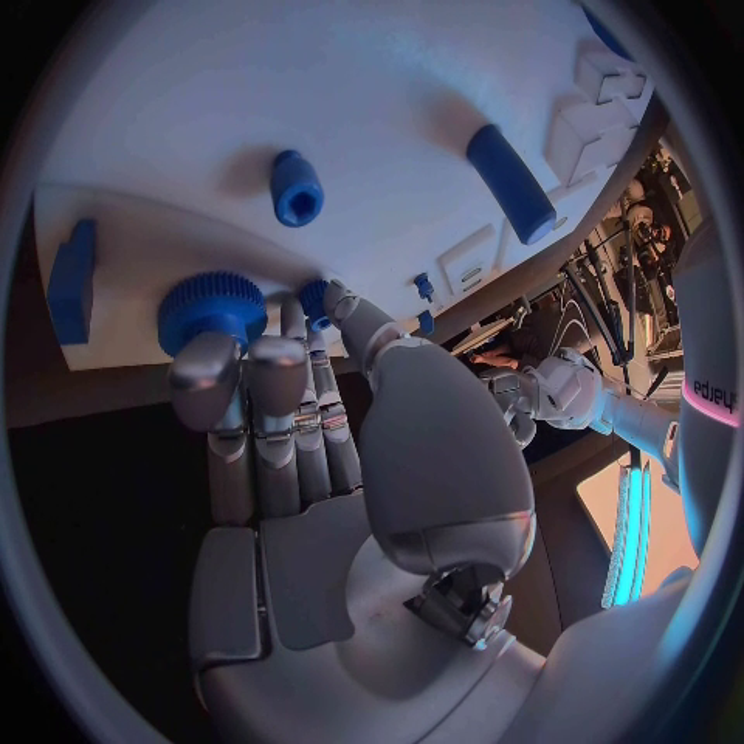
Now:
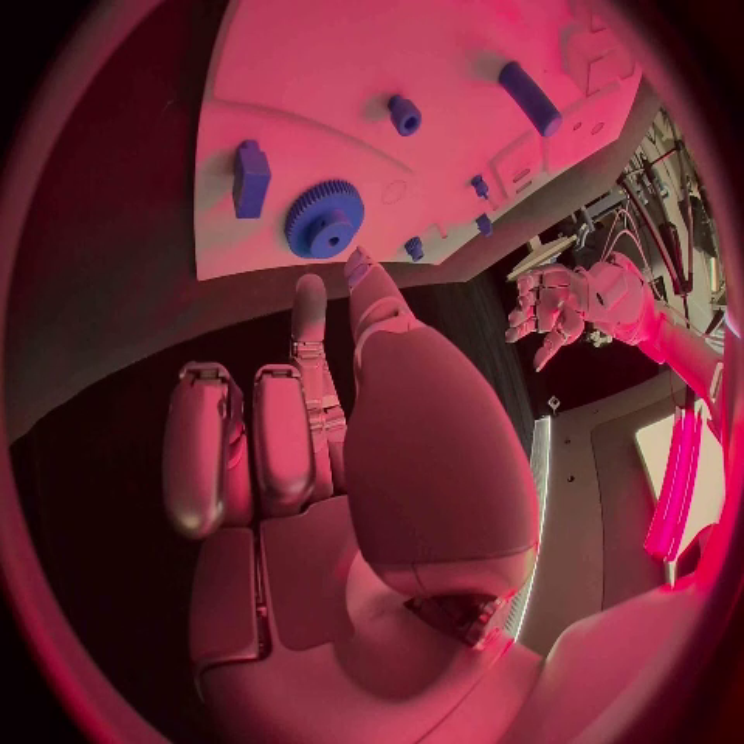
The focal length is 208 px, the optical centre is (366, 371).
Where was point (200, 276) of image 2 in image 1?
[71, 366]
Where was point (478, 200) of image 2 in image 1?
[420, 301]
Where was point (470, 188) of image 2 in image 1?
[412, 286]
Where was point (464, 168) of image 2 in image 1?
[405, 266]
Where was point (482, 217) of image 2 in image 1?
[425, 314]
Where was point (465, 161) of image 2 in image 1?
[407, 259]
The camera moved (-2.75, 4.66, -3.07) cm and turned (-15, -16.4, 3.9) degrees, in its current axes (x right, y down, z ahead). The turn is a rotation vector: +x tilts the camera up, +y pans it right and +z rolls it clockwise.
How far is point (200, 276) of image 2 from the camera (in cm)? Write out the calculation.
Same point in image 1: (71, 366)
Lens distortion: too large to triangulate
Depth by eye ≈ 11.8 cm
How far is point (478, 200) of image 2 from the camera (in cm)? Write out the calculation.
Same point in image 1: (420, 301)
Lens distortion: too large to triangulate
Depth by eye ≈ 19.9 cm
